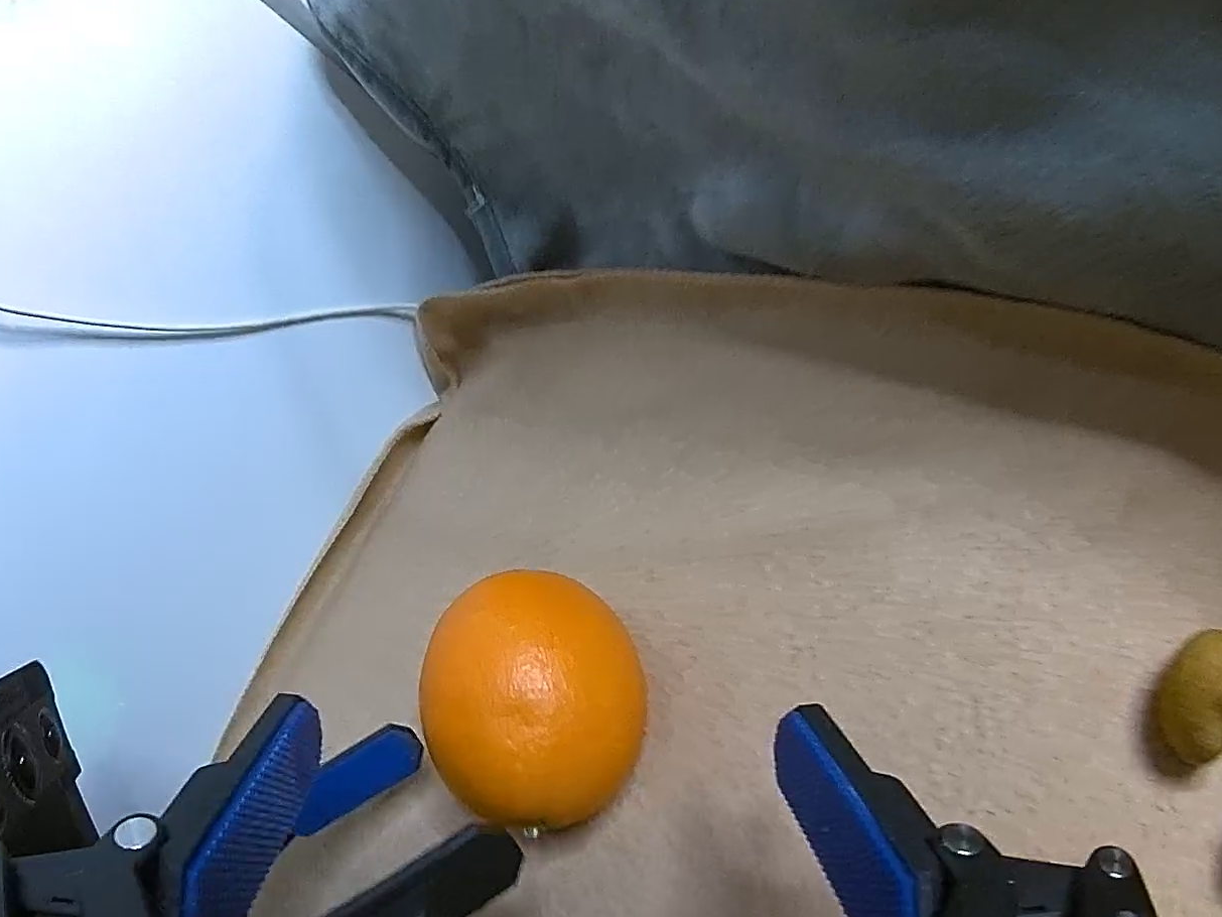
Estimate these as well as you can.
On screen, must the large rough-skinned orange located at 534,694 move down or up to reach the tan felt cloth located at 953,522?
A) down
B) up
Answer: B) up
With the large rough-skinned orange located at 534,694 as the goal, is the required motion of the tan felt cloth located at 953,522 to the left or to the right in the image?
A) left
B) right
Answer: A) left
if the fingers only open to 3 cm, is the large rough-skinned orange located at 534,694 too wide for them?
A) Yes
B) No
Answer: A) Yes
